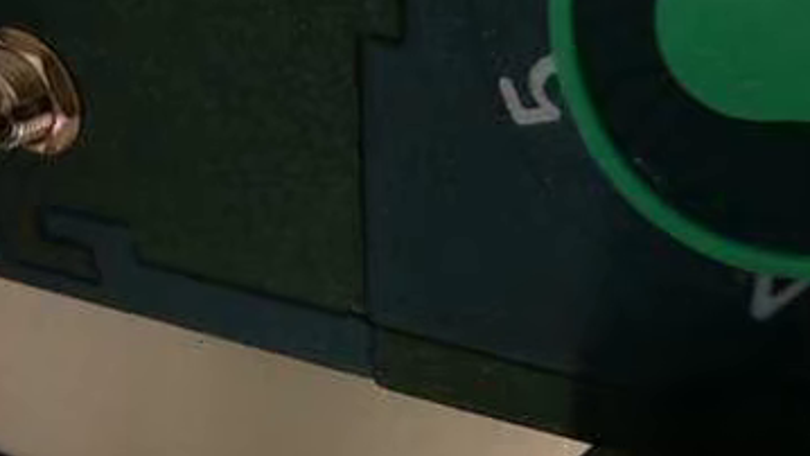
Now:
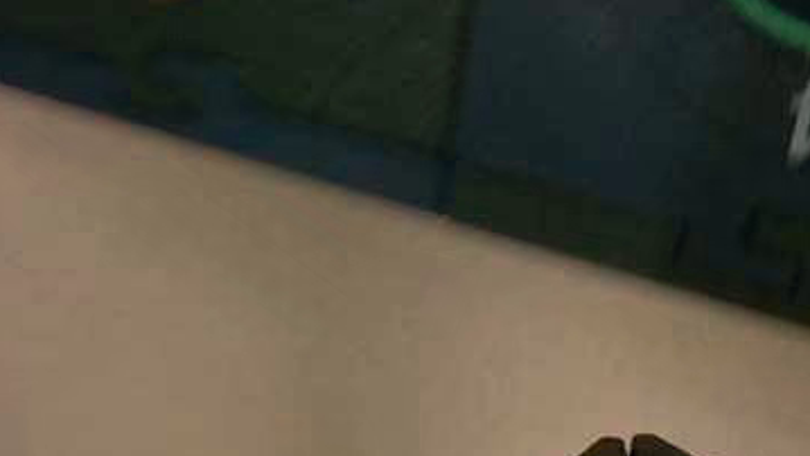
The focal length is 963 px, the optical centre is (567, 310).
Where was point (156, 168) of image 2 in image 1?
out of view
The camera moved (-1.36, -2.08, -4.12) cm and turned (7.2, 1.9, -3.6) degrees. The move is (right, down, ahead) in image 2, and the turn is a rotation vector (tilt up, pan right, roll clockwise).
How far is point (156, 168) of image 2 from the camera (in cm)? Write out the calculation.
Match in image 1: out of view, so can't triangulate
Depth by eye ≈ 27.1 cm
